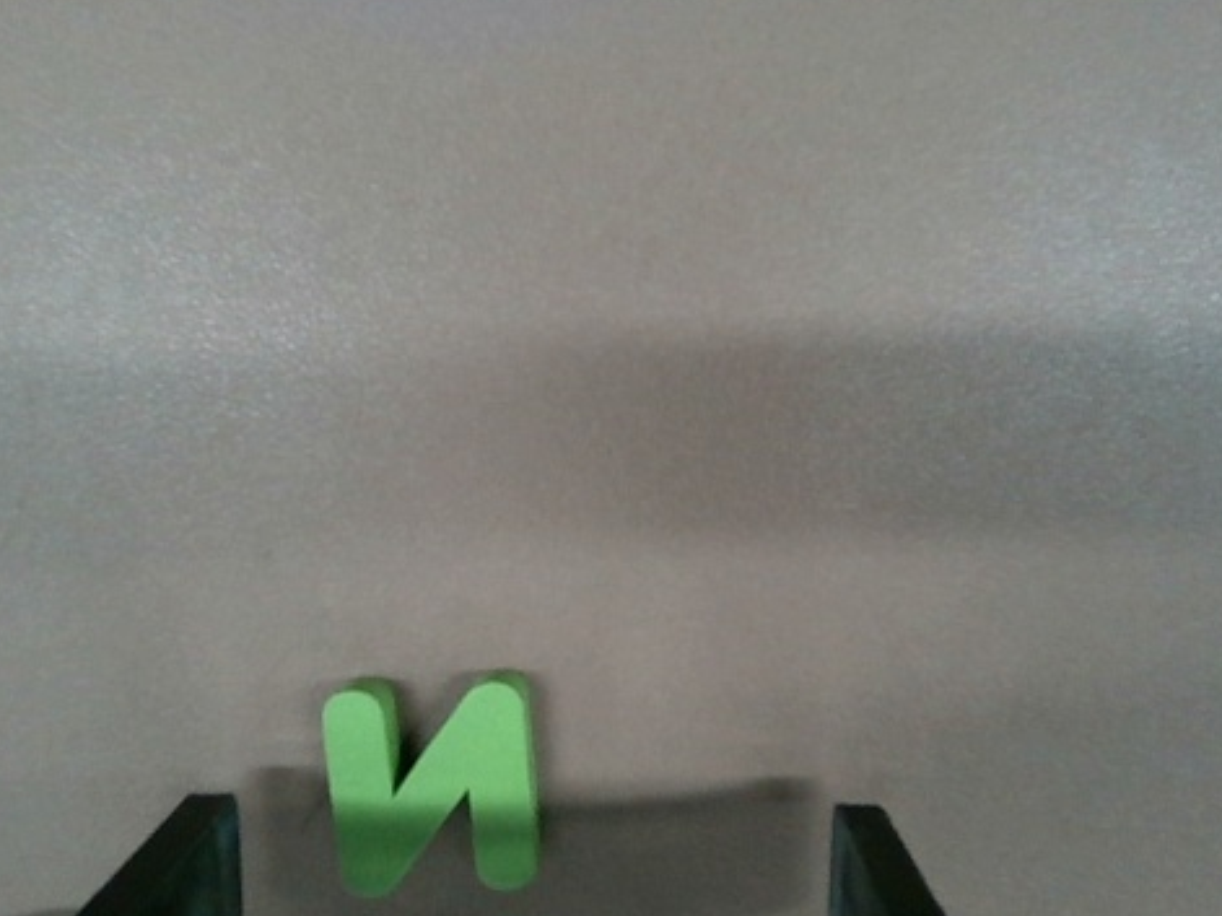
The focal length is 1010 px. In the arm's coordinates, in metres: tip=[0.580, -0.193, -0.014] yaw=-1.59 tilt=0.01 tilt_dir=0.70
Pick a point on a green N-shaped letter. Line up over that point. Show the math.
Green N-shaped letter: at (387, 816)
Where the gripper would land: (536, 850)
Offset right in the picture ≈ -0.020 m
Offset up in the picture ≈ 0.013 m
Picture right, in the arm's axes = (cos(yaw), sin(yaw)) = (cos(-1.59), sin(-1.59)) = (-0.019, -1.000)
Picture up, in the arm's axes = (-sin(yaw), cos(yaw)) = (1.000, -0.019)
Move = offset right × picture right + offset up × picture up = -0.020 × (-0.019, -1.000) + 0.013 × (1.000, -0.019) = (0.013, 0.020) m
Target = tip + move = (0.580, -0.193) + (0.013, 0.020) = (0.593, -0.173) m
Length of the move = √(0.013² + 0.020²) = 0.024 m
Already lined up (within 0.02 m)? 0.024 ≥ 0.02, so no
